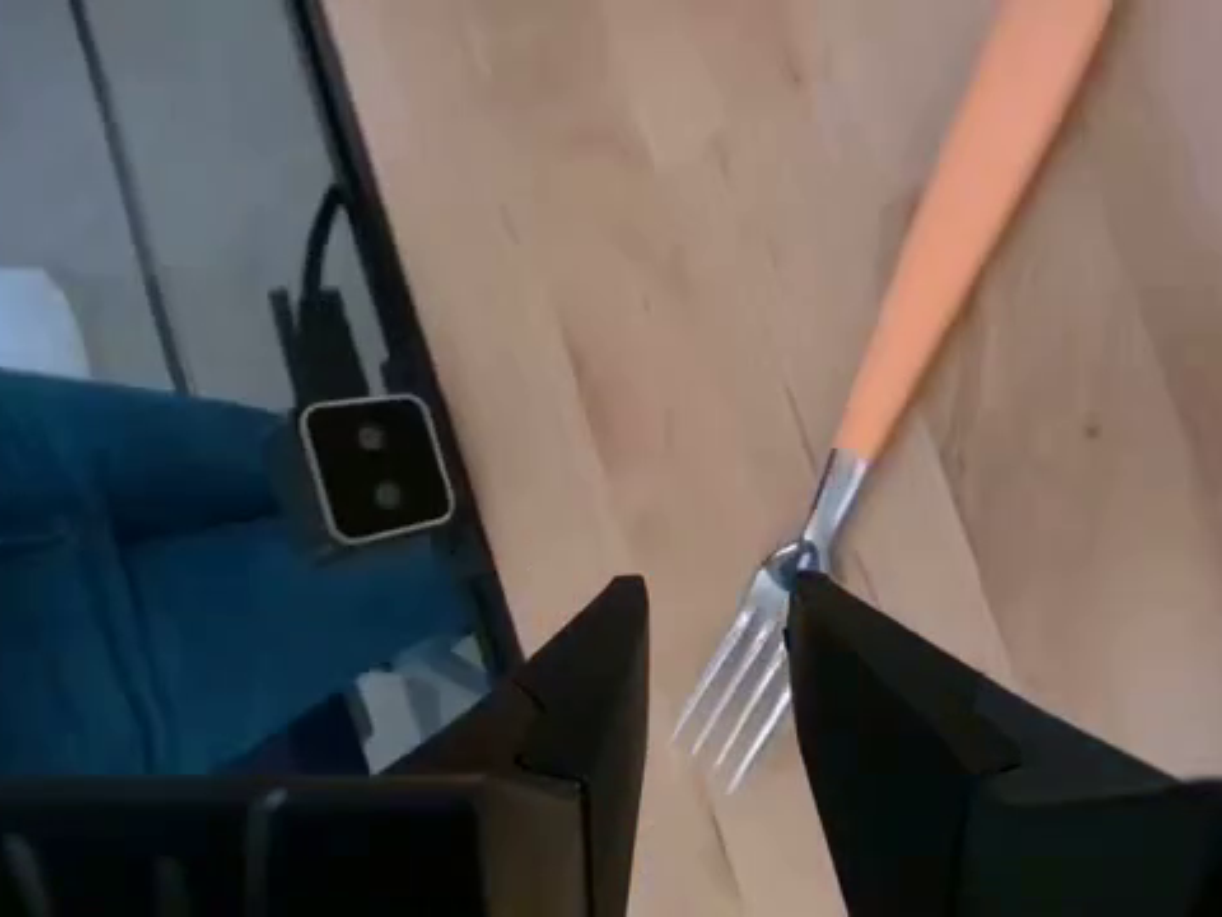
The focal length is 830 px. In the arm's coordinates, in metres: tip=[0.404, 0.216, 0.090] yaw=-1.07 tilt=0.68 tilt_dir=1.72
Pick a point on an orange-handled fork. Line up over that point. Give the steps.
Orange-handled fork: pixel (747, 661)
Going straight down, the gripper lands at: (947, 502)
Offset right in the picture ≈ -0.048 m
Offset up in the picture ≈ -0.047 m
Picture right, in the arm's axes = (cos(yaw), sin(yaw)) = (cos(-1.07), sin(-1.07)) = (0.480, -0.877)
Picture up, in the arm's axes = (-sin(yaw), cos(yaw)) = (0.877, 0.480)
Move = offset right × picture right + offset up × picture up = -0.048 × (0.480, -0.877) + (-0.047) × (0.877, 0.480) = (-0.064, 0.020) m
Goal = tip + move = (0.404, 0.216) + (-0.064, 0.020) = (0.340, 0.236) m
Length of the move = √((-0.064)² + 0.020²) = 0.067 m
Lined up already (within 0.02 m)? 0.067 ≥ 0.02, so no
